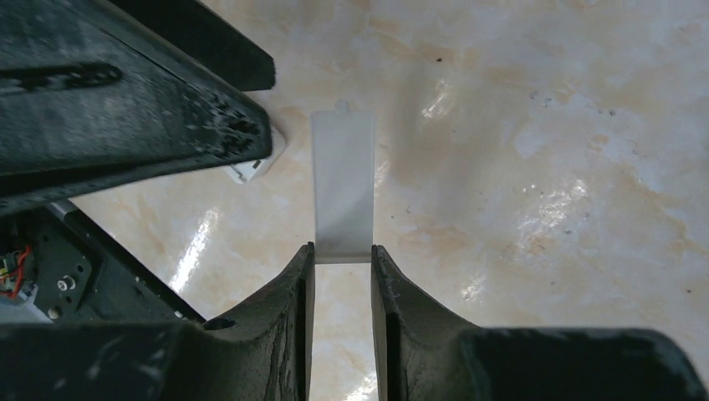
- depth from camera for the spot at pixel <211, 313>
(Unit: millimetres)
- 280 millimetres.
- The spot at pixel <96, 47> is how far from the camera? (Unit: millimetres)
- 71 millimetres.
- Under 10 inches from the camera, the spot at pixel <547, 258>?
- Yes.
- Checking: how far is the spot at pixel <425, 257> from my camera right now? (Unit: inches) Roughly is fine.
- 8 inches.
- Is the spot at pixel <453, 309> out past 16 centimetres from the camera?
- Yes.
